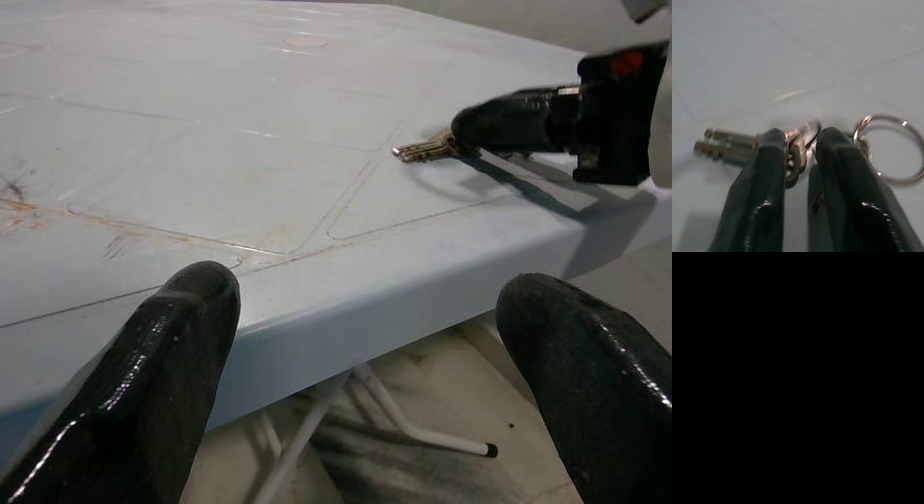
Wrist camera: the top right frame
From where the camera stands, is the point at (740,12) or the point at (700,116) closer?
[A] the point at (740,12) [B] the point at (700,116)
Answer: B
Depth-wise, which is further back, the point at (716,84) or the point at (754,184)?
[A] the point at (754,184) [B] the point at (716,84)
Answer: B
Depth reading at the point at (719,97)?
[A] 5 inches [B] 11 inches
Answer: A
Measure how far the point at (700,116) and the point at (716,84) are from each other.
Answer: 1 inch
The point at (707,130) is how far from the camera?
[A] 5 inches [B] 3 inches
Answer: A
Please report the distance between the lens and the point at (775,31).
[A] 17 inches [B] 12 inches [C] 26 inches [D] 8 inches
Answer: D
